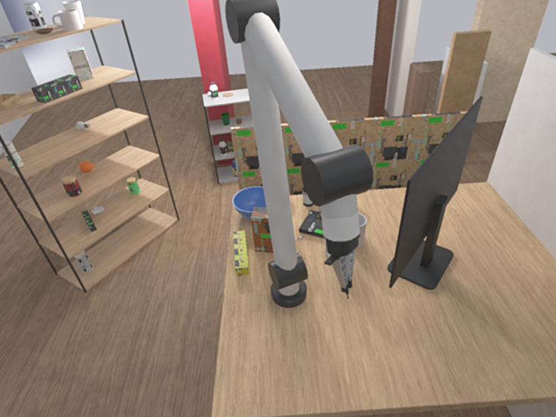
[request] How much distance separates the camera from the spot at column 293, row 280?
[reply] Roughly 1.15 m.
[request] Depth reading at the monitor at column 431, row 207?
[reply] Looks like 1.14 m.
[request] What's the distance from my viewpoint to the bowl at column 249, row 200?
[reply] That's 1.65 m.
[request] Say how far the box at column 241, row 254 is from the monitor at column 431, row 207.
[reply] Approximately 0.66 m.
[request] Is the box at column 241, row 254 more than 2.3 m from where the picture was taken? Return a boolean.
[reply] False
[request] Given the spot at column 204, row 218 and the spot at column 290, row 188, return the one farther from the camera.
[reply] The spot at column 204, row 218 sits farther back.
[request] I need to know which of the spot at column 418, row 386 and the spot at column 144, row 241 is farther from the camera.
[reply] My answer is the spot at column 144, row 241.
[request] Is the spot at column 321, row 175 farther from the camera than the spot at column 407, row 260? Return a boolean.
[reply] False
